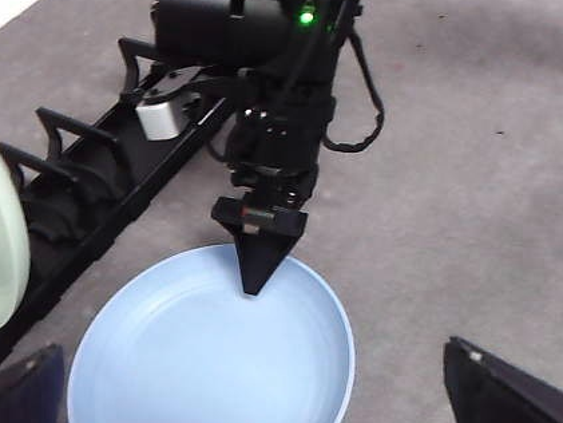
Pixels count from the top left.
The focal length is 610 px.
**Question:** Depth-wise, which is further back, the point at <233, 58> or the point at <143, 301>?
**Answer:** point at <143, 301>

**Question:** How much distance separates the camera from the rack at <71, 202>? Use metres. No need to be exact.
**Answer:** 0.53

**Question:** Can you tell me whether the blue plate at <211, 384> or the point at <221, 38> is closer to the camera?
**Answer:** point at <221, 38>

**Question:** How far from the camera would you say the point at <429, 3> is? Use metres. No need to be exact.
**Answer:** 0.67

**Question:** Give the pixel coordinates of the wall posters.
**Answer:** no wall posters visible

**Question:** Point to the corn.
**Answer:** not in the image

